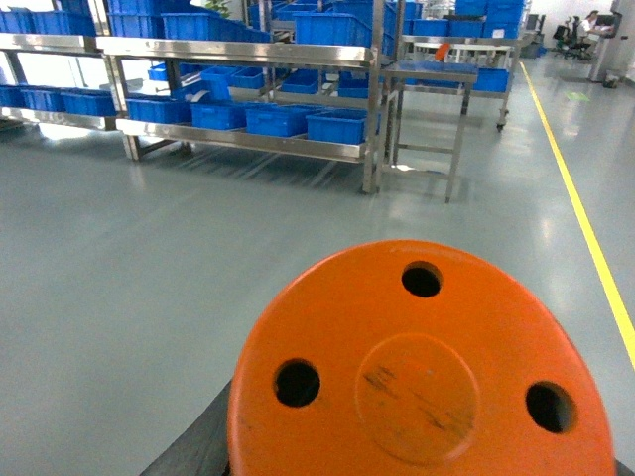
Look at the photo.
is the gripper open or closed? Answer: you can't tell from this photo, since no fingers or jaws are clearly visible.
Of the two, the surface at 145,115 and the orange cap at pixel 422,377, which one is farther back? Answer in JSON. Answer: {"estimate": "surface at 145,115"}
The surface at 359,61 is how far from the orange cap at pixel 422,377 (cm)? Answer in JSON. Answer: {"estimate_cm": 230}
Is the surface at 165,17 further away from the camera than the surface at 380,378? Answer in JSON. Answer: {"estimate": true}
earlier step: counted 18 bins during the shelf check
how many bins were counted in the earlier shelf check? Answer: 18 bins were counted in the shelf check.
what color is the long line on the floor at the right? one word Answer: yellow
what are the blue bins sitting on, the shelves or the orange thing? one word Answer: shelves
